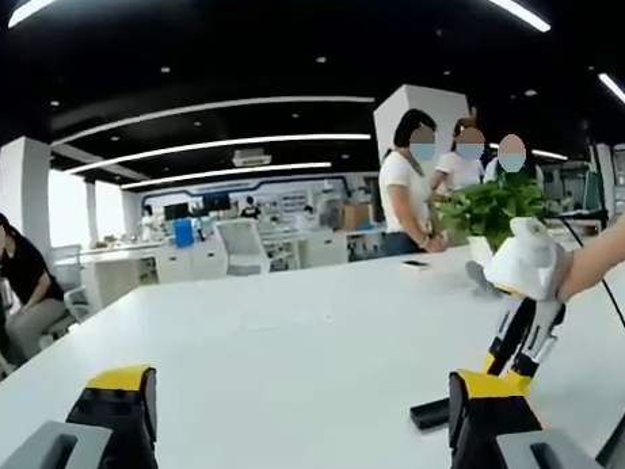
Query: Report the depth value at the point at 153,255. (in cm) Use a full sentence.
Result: Relative to the camera, the point at 153,255 sits at a depth of 248.8 centimeters.
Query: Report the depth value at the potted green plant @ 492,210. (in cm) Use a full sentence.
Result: Relative to the camera, the potted green plant @ 492,210 sits at a depth of 65.5 centimeters.
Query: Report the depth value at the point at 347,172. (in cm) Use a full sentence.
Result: Relative to the camera, the point at 347,172 sits at a depth of 495.2 centimeters.
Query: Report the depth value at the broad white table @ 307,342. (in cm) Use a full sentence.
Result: Relative to the camera, the broad white table @ 307,342 sits at a depth of 50.9 centimeters.
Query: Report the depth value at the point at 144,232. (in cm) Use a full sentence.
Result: Relative to the camera, the point at 144,232 sits at a depth of 449.8 centimeters.
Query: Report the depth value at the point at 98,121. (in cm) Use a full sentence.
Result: Relative to the camera, the point at 98,121 sits at a depth of 274.3 centimeters.
